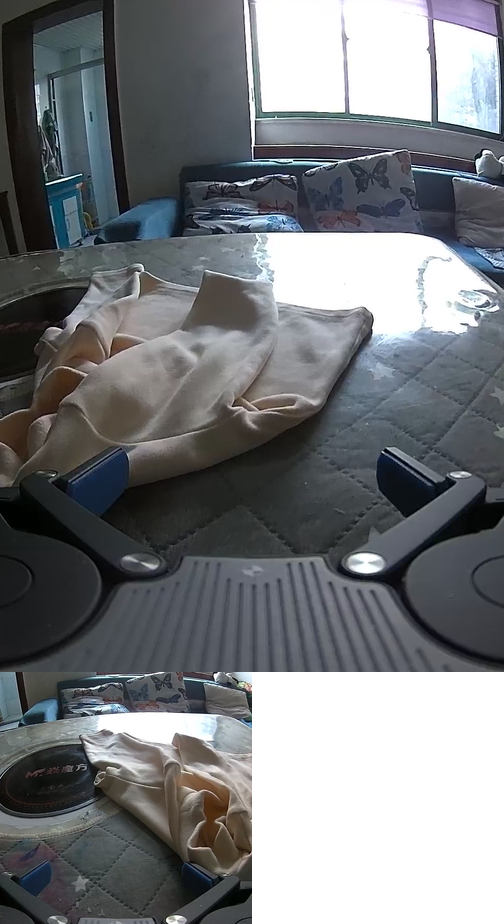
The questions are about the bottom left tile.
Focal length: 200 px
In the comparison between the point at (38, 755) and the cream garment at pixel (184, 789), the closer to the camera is the cream garment at pixel (184, 789).
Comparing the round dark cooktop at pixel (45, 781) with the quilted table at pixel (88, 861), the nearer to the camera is the quilted table.
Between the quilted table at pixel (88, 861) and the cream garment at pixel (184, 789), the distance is 5.1 inches.
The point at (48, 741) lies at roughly 17.8 inches from the camera.
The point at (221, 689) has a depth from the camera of 74.0 inches.
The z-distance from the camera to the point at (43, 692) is 71.8 inches.
